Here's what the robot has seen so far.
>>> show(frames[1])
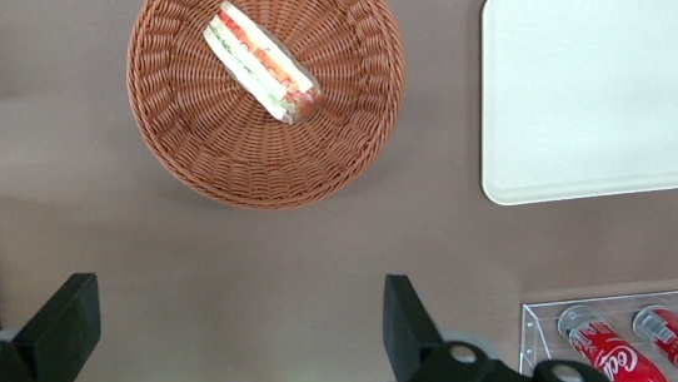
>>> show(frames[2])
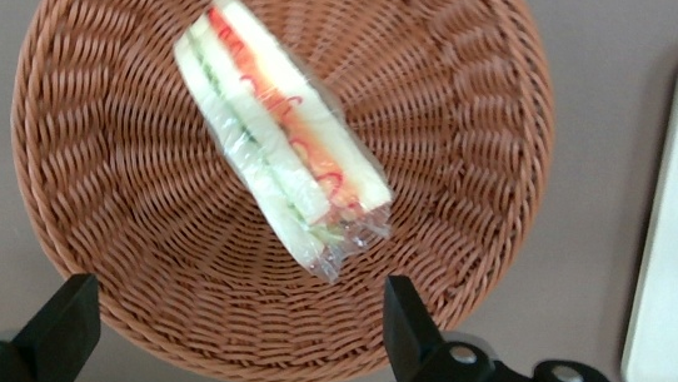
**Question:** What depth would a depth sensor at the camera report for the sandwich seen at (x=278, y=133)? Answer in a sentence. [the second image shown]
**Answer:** The distance from the camera to the sandwich seen at (x=278, y=133) is 21.5 cm.

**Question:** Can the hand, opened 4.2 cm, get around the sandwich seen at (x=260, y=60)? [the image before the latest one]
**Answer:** No.

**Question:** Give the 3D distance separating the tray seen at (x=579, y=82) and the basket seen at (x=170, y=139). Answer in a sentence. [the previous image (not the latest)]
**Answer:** Taking depth into account, the tray seen at (x=579, y=82) and the basket seen at (x=170, y=139) are 48.4 cm apart.

